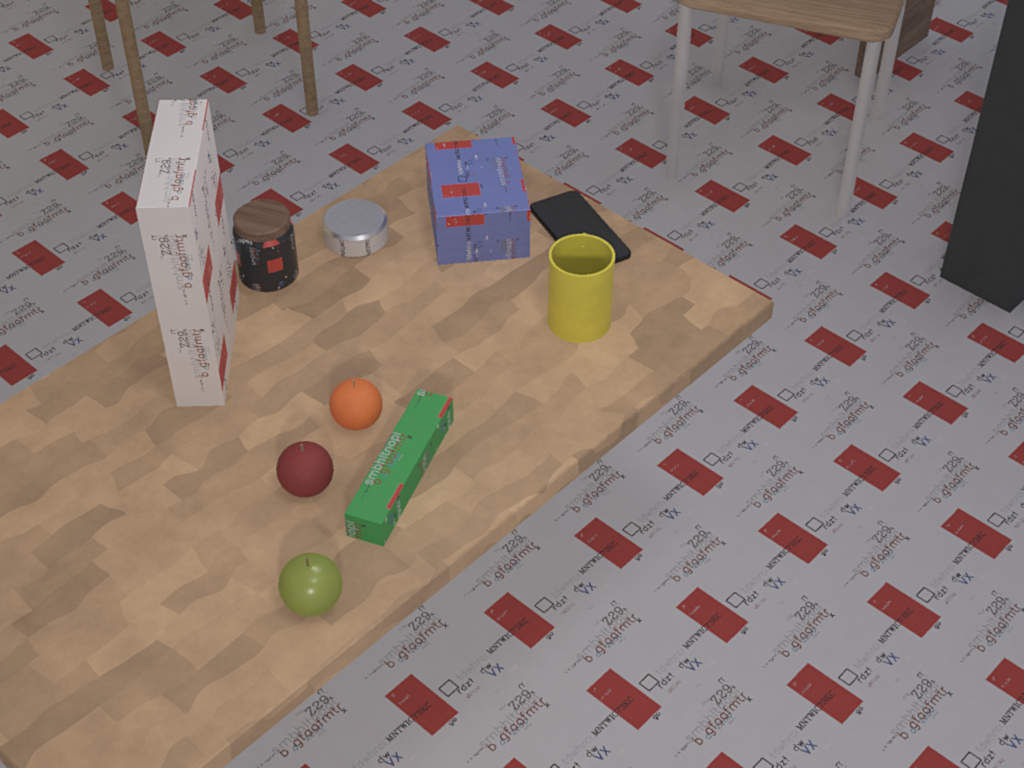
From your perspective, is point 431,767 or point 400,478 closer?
point 400,478

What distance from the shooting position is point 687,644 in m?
2.602

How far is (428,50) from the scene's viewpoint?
3.853 metres

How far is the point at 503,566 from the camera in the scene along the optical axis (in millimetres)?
2718

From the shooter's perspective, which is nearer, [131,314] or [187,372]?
[187,372]

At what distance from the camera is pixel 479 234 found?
6.606 ft

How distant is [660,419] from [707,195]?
69.2 cm

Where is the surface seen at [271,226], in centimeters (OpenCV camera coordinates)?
(-29.3, -19.2, 194.3)

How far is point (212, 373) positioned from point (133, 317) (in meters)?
1.412

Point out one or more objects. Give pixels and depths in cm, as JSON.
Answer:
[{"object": "mug", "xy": [580, 295], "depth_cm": 188.3}, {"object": "phone", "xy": [576, 219], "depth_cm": 209.4}]

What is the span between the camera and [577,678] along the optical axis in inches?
100.56

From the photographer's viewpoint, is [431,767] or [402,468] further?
[431,767]

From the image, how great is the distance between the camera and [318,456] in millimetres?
1730

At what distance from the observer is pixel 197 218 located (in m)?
1.702

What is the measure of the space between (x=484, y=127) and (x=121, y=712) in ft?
7.481

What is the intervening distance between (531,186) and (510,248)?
157 mm

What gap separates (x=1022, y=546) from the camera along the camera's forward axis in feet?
9.020

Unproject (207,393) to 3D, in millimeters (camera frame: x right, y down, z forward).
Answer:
(-353, 11, 1845)
